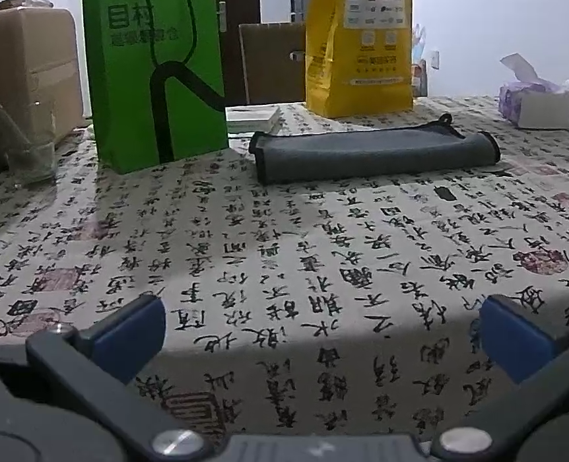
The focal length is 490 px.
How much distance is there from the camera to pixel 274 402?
11.65 inches

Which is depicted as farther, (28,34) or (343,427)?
(28,34)

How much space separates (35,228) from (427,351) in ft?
1.272

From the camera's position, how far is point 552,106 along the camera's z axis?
2.313 feet

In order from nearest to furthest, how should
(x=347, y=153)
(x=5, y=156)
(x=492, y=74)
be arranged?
(x=347, y=153) < (x=5, y=156) < (x=492, y=74)

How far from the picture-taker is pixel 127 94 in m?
0.595

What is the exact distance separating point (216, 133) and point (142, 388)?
47.0 centimetres

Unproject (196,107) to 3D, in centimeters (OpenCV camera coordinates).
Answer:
(-12.3, -16.8, 66.0)

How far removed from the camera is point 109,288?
35.3 centimetres

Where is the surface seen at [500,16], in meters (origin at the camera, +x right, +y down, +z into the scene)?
(0.757, -0.747, 1.496)

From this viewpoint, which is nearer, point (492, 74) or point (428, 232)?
point (428, 232)

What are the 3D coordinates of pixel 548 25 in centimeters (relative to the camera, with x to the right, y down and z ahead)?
(78.3, -59.9, 122.0)

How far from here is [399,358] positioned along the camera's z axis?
29.5 centimetres

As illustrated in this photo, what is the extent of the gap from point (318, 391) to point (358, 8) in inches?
26.75

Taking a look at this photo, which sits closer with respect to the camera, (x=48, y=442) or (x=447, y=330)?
(x=48, y=442)

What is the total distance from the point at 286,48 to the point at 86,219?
3.960 feet

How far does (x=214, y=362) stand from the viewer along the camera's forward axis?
0.287 m

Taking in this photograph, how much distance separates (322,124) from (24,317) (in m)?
0.615

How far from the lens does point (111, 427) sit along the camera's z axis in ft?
0.220

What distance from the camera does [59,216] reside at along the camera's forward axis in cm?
49.0

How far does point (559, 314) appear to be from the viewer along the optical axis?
11.71 inches

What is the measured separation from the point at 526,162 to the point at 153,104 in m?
0.491

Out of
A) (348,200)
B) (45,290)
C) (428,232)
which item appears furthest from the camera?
(348,200)
